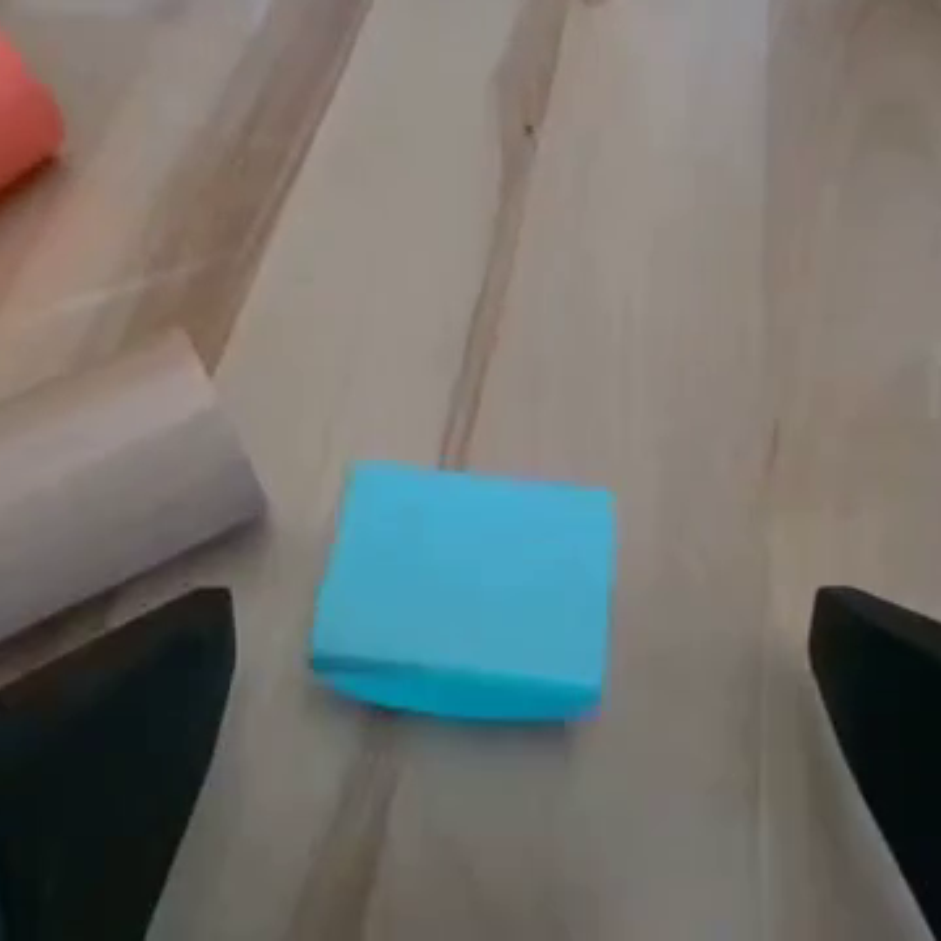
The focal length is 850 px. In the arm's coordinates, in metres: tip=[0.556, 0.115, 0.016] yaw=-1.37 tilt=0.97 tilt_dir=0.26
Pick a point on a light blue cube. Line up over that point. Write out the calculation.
Light blue cube: pixel (466, 589)
Where the gripper would land: (528, 620)
Error right in the image ~ -0.008 m
Error up in the image ~ 0.002 m
Image right, in the arm's axes = (cos(yaw), sin(yaw)) = (cos(-1.37), sin(-1.37)) = (0.199, -0.980)
Image up, in the arm's axes = (-sin(yaw), cos(yaw)) = (0.980, 0.199)
Move = error right * image right + error up * image up = -0.008 * (0.199, -0.980) + 0.002 * (0.980, 0.199) = (0.000, 0.008) m
Target = tip + move = (0.556, 0.115) + (0.000, 0.008) = (0.556, 0.123) m
Length of the move = sqrt(0.000**2 + 0.008**2) = 0.008 m
Lined up already (within 0.02 m)? 0.008 < 0.02, so yes
